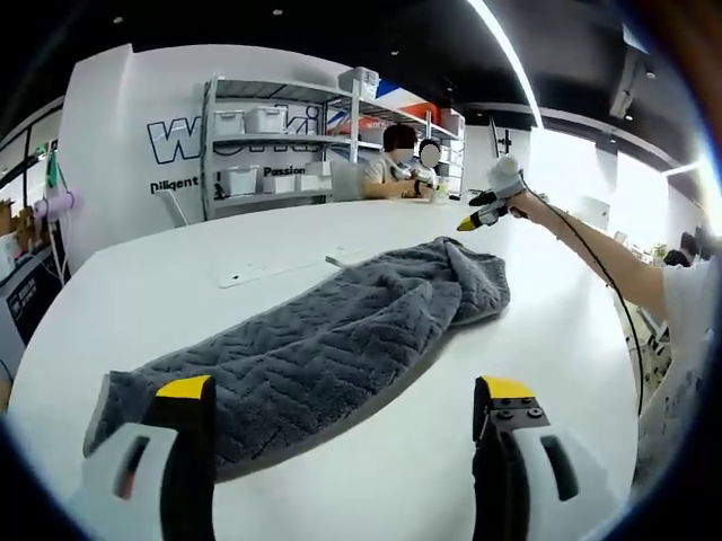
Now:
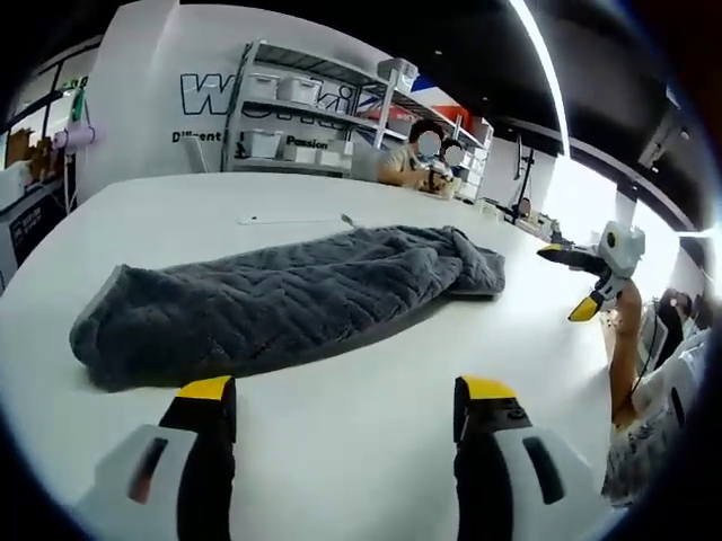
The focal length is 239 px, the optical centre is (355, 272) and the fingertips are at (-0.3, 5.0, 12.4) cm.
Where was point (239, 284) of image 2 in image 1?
[226, 381]
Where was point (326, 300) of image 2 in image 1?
[316, 386]
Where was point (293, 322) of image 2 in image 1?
[286, 419]
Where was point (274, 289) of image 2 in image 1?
[260, 382]
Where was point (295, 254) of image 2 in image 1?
[280, 320]
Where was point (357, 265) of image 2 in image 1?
[345, 331]
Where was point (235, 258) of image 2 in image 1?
[221, 337]
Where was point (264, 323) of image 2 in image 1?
[257, 426]
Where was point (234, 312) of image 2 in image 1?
[225, 420]
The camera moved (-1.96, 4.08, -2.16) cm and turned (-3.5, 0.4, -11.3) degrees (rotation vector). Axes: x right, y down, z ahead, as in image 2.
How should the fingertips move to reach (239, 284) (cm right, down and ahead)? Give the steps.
Match in image 1: (226, 381)
Lens distortion: too large to triangulate
Depth by eye ≈ 16.3 cm
Right of the camera ≈ -8.6 cm
Down from the camera ≈ 0.9 cm
From the fingertips = (right, down, depth) - fingertips = (-8.6, 0.9, 16.3) - (-0.3, 5.0, 12.4) = (-8.3, -4.1, 3.9) cm
Would the fingertips close on that exact spot? no
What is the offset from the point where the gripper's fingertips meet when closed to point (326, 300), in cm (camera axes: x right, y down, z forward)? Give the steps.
Match in image 1: (316, 386)
Lens distortion: too large to triangulate
Depth by eye ≈ 17.2 cm
Right of the camera = (x - centre x) * depth / focal length = (326 - 355) * 17.2 / 239 = -2.1 cm
Down from the camera = (y - centre y) * depth / focal length = (300 - 272) * 17.2 / 239 = 2.0 cm
From the fingertips = (right, down, depth) - fingertips = (-2.1, 2.0, 17.2) - (-0.3, 5.0, 12.4) = (-1.8, -3.0, 4.8) cm
Would the fingertips close on that exact spot? no
